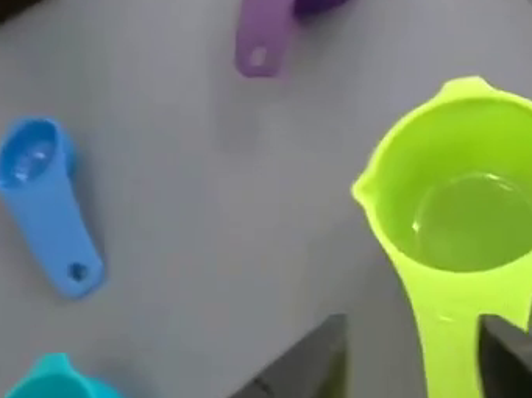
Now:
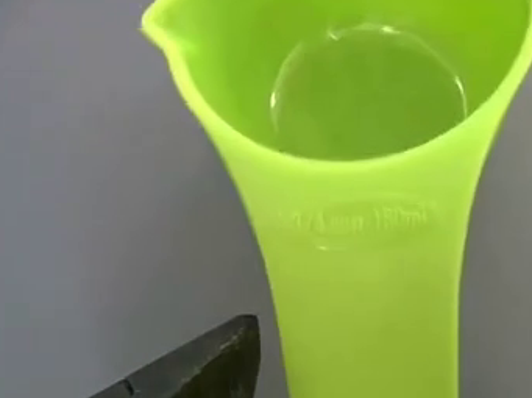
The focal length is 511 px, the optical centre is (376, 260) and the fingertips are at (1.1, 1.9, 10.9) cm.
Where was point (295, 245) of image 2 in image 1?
[433, 318]
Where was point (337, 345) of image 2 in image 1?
[456, 375]
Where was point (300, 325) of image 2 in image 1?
[435, 360]
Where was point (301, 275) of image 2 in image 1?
[436, 335]
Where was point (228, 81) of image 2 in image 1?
[394, 216]
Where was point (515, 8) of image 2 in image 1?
out of view
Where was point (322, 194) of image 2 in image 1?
[449, 291]
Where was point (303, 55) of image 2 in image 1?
[434, 194]
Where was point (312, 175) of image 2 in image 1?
[445, 281]
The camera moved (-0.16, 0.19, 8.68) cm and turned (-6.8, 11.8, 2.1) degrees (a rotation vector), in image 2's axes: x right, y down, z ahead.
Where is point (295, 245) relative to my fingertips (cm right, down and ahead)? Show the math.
Same point in image 1: (433, 318)
Lens distortion: small
Corrected for the turn = (433, 318) rotated by (6.8, -11.8, -2.1) degrees = (328, 257)
Disparity in x = 328 − 295 = 33 px
Pixels from centre = 328 − 376 = -48 px
Depth = (focal length × move right − pixels from centre × move ahead) / disparity = (511 × (-0.16) − (-48) × 8.68) / 33 = (-81.76 − (-416.64)) / 33 = 334.88 / 33 = 10.1 cm
Right of the camera = (x − centre x) × depth / focal length = (295 − 376) × 10.1 / 511 = -1.6 cm
Down from the camera = (y − centre y) × depth / focal length = (245 − 260) × 10.1 / 511 = -0.3 cm
From the fingertips = (right, down, depth) − fingertips = (-1.6, -0.3, 10.1) − (1.1, 1.9, 10.9) = (-2.7, -2.2, -0.8) cm
If I closed now, would that point be between the fingertips? no
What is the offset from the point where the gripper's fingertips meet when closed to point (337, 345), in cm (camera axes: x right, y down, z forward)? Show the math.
Same point in image 1: (456, 375)
Lens distortion: small
Corrected for the turn = (456, 375) rotated by (6.8, -11.8, -2.1) degrees = (352, 311)
Disparity in y = 311 − 345 = -34 px
Pixels from centre = 311 − 260 = 51 px
Depth = (focal length × move down − pixels from centre × move ahead) / disparity = (511 × 0.19 − 51 × 8.68) / (-34) = (97.09 − 442.68) / (-34) = -345.59 / (-34) = 10.2 cm
Right of the camera = (x − centre x) × depth / focal length = (337 − 376) × 10.2 / 511 = -0.8 cm
Down from the camera = (y − centre y) × depth / focal length = (345 − 260) × 10.2 / 511 = 1.7 cm
From the fingertips = (right, down, depth) − fingertips = (-0.8, 1.7, 10.2) − (1.1, 1.9, 10.9) = (-1.9, -0.2, -0.7) cm
If I closed now, would that point be between the fingertips? yes
